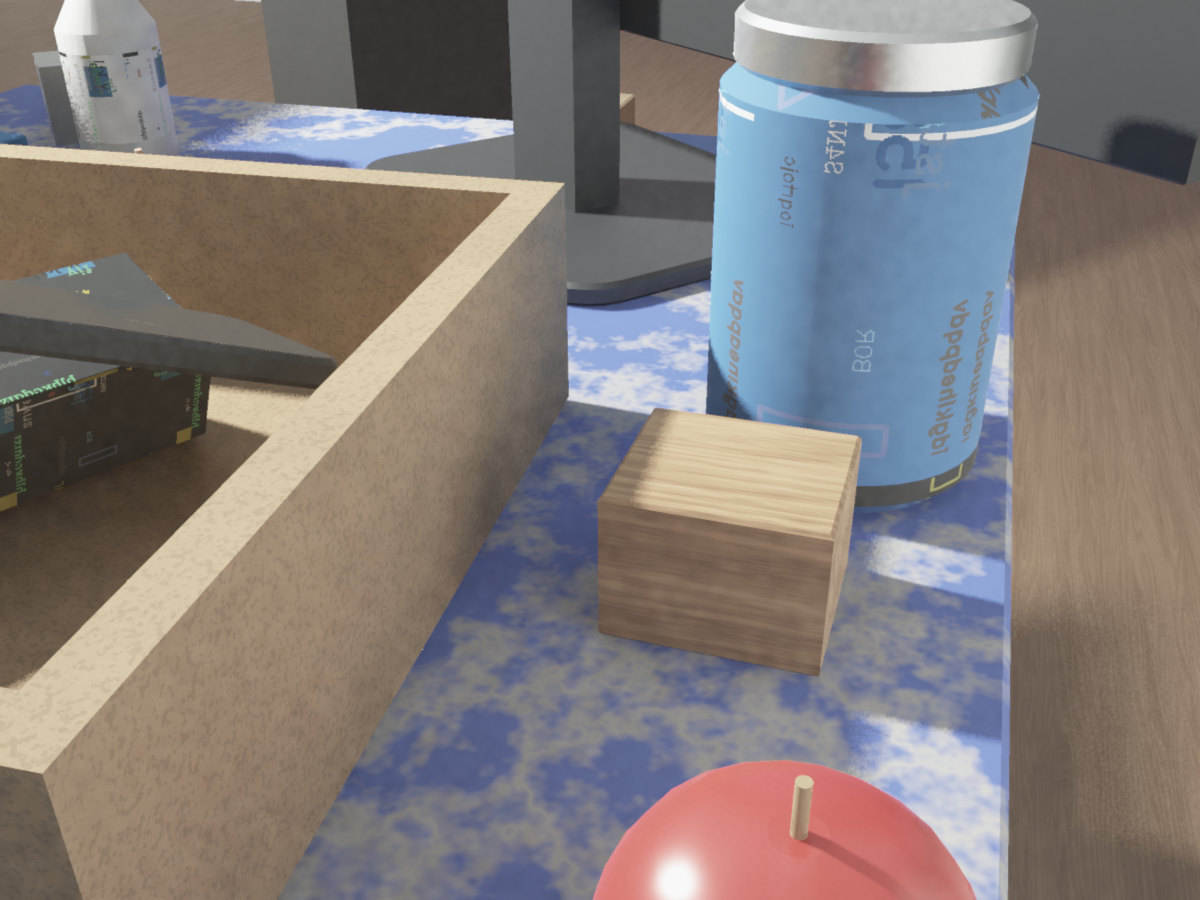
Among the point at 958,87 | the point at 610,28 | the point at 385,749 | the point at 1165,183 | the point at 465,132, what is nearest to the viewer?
the point at 385,749

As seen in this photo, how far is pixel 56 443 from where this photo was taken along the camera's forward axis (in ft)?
1.093

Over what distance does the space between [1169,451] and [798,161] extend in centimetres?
166.0

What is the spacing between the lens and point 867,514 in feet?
1.144

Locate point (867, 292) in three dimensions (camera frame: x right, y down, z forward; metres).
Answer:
(0.069, -0.041, 0.309)

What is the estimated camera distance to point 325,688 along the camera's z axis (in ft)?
0.789

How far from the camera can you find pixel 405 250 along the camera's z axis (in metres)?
0.385

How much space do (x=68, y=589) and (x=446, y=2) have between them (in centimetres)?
136.0

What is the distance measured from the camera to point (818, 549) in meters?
0.268

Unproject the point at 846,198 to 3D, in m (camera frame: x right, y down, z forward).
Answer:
(0.062, -0.063, 0.298)

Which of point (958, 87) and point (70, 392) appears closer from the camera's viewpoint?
point (958, 87)

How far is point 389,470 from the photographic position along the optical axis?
260mm

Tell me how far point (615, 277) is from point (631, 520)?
222mm

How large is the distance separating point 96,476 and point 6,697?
0.206 meters

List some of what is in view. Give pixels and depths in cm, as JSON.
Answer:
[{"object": "jar", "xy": [869, 225], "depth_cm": 30.0}]

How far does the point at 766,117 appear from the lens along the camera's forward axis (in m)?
0.302

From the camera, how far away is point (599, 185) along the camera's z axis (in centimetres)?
55.6

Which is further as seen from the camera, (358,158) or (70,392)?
(358,158)
